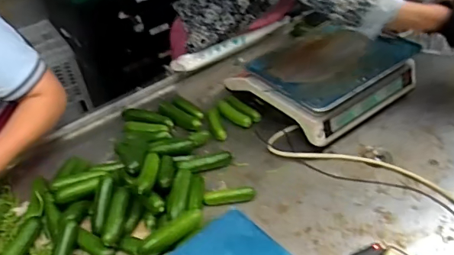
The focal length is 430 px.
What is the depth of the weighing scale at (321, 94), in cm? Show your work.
Edges: (224, 85), (420, 47)
True size ~ 47.0 cm
Apparent size = sqrt((420 - 224)**2 + (85 - 47)**2) = 200 px
Distance = focal length * true size / apparent size = 430 * 47.0 / 200 = 101.0 cm
